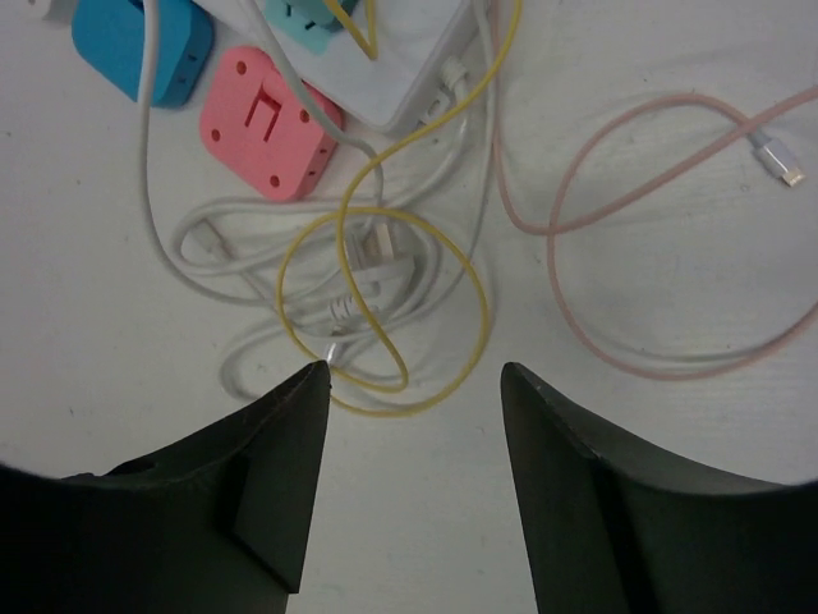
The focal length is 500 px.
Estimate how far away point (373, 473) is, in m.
0.288
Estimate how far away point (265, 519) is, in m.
0.089
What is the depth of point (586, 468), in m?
0.076
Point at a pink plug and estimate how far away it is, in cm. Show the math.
Location: (257, 128)
Edge pixels: (214, 80), (316, 182)
Span in the image = √((316 - 214)² + (182 - 80)²) = 144 px
Physical span ≈ 6.8 cm
Depth = focal length × physical span / span in the image = 500 × 6.8 / 144 = 23.6 cm
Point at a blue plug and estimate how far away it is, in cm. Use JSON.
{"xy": [106, 26], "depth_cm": 24.9}
